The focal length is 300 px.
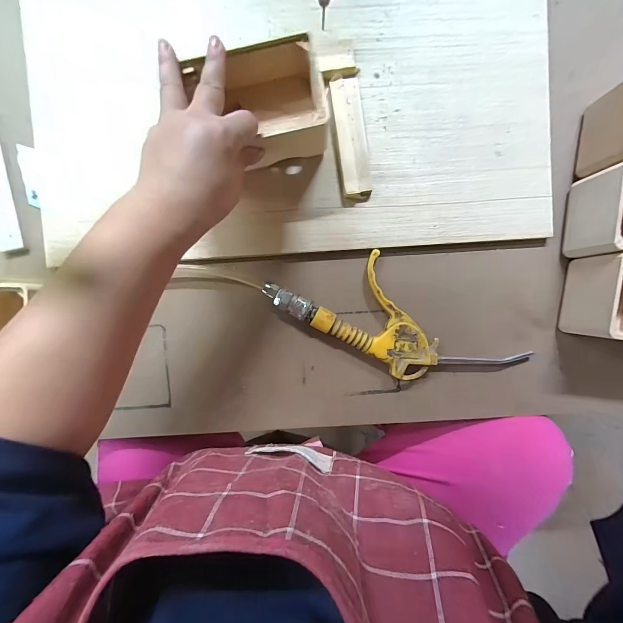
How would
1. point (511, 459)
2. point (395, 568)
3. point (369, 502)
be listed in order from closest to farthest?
point (395, 568), point (369, 502), point (511, 459)

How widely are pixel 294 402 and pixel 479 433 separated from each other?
18.8 centimetres

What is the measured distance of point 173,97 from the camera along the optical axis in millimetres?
217

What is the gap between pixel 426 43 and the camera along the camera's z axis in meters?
0.288

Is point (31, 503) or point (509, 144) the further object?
point (509, 144)

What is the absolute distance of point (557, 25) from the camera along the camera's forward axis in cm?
29.4

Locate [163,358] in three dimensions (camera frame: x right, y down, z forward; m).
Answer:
(-0.152, 0.049, 0.310)

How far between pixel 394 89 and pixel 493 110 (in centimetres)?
9.7

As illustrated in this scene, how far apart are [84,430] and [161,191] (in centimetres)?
15.6

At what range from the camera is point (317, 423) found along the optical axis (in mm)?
314

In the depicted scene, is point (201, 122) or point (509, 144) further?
point (509, 144)

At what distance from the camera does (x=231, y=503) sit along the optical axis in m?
0.149

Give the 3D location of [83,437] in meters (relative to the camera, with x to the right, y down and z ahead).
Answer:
(-0.141, 0.078, 0.187)

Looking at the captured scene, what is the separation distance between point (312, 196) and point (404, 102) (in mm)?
126

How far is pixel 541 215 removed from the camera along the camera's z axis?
29.2 centimetres

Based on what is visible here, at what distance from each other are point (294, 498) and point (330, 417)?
0.167 metres

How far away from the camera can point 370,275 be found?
0.294m

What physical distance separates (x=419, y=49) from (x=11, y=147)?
16.09 inches

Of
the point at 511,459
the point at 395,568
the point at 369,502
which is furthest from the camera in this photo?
the point at 511,459

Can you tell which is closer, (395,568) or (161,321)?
(395,568)

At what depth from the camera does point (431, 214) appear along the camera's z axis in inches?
11.53

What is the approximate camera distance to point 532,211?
293 mm

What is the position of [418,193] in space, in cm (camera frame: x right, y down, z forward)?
(10.3, -11.4, 29.1)
